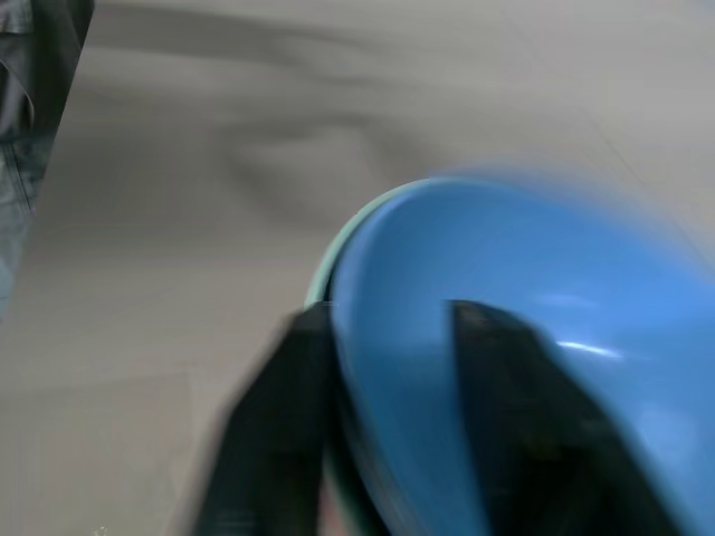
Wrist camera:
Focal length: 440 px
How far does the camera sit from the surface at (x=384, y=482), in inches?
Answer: 3.1 in
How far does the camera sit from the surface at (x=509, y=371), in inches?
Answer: 2.8 in
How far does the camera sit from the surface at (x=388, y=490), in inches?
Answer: 3.0 in
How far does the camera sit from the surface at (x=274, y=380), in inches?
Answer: 2.7 in
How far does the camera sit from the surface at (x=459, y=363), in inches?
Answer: 3.3 in
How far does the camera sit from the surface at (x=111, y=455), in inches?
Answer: 5.7 in
